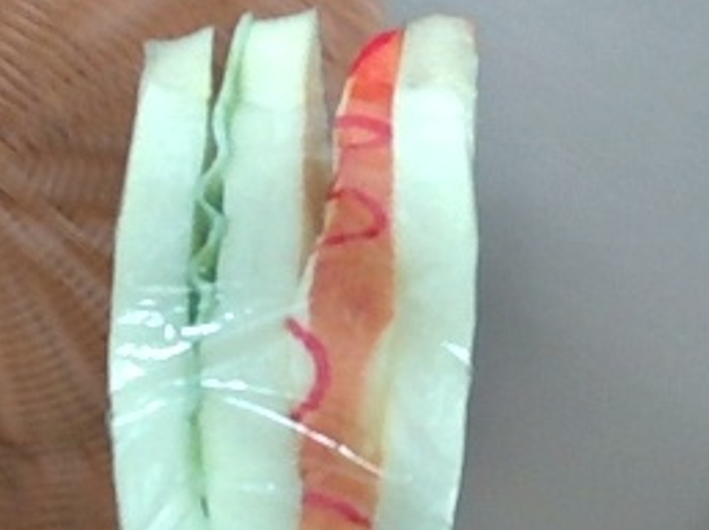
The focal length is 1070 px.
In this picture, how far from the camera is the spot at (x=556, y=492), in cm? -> 40.3
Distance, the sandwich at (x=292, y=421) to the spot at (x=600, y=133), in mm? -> 276
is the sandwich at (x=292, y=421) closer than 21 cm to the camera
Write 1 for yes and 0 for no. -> 1
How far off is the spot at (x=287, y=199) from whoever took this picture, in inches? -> 4.8
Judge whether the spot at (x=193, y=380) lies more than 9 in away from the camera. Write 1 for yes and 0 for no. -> 0
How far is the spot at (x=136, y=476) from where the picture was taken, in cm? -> 11.7
